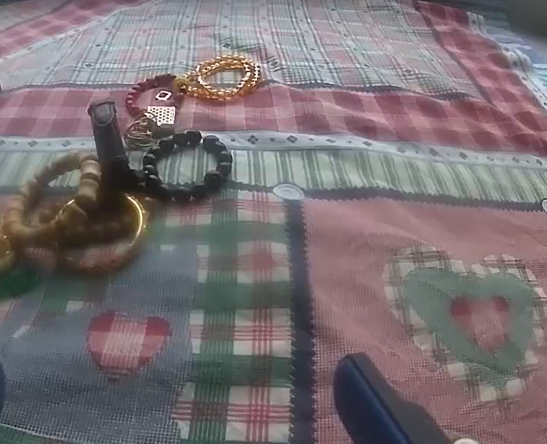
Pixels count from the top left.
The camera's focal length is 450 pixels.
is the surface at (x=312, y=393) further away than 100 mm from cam yes
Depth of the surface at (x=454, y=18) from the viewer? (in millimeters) roughly 659 mm
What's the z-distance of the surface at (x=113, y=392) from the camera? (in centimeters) roughly 21.3 cm
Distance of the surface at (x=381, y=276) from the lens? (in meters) roughly 0.286 m
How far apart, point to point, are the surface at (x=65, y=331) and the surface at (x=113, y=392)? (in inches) roughly 1.9 in
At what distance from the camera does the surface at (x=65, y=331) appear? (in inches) roughly 9.2 in
